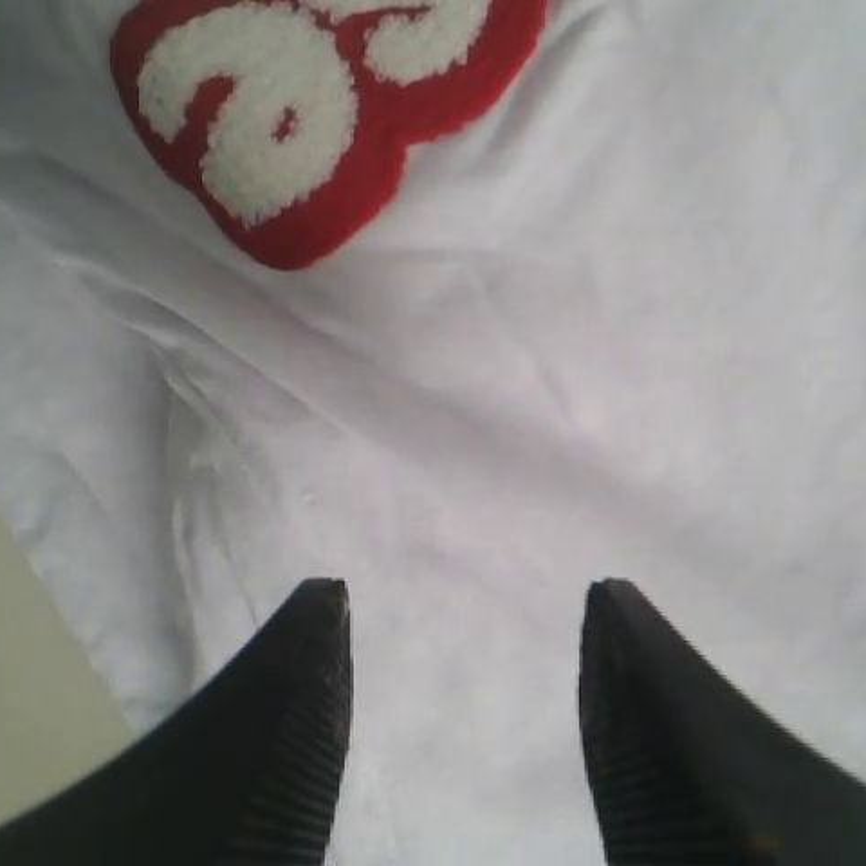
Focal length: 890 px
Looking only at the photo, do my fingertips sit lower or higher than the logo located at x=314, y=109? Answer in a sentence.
The fingertips are lower in the photo.
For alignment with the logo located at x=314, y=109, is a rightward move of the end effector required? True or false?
False
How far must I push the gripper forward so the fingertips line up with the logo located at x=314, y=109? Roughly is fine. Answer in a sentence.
Counting only the direction the gripper points, the logo located at x=314, y=109 is ahead of the jaw tips by 4 inches.
